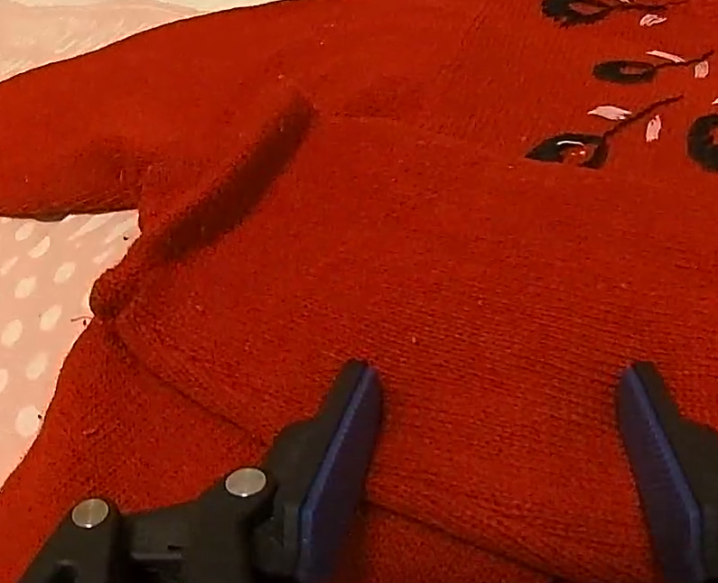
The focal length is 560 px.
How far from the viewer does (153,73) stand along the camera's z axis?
0.781ft

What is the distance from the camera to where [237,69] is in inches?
8.69

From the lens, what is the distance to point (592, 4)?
0.211m

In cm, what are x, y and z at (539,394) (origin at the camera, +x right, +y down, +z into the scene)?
(3.6, 2.2, 10.8)

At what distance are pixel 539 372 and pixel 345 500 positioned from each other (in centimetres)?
4.9

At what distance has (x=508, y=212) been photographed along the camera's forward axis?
141 mm

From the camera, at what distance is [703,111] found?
0.158m

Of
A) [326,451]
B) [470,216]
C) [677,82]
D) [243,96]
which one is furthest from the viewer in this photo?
[243,96]

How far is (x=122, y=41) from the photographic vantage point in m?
0.278

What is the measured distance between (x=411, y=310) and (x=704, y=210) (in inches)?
3.36

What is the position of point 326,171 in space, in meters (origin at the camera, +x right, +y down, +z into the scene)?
(-0.010, -0.035, 0.163)

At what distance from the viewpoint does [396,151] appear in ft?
0.534

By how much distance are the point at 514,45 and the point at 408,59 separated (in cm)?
4.3

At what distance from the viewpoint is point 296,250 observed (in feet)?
0.480

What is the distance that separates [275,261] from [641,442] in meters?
0.098

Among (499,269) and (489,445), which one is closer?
(489,445)

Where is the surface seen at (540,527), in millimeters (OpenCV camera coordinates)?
(30, 44, 91)

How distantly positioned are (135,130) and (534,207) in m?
0.155

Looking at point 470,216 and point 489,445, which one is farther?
point 470,216

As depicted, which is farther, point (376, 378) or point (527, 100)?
point (527, 100)

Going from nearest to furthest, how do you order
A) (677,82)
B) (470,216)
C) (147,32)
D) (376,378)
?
(376,378), (470,216), (677,82), (147,32)

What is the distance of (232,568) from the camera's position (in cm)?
6.6

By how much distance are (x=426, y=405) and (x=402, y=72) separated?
0.439 feet
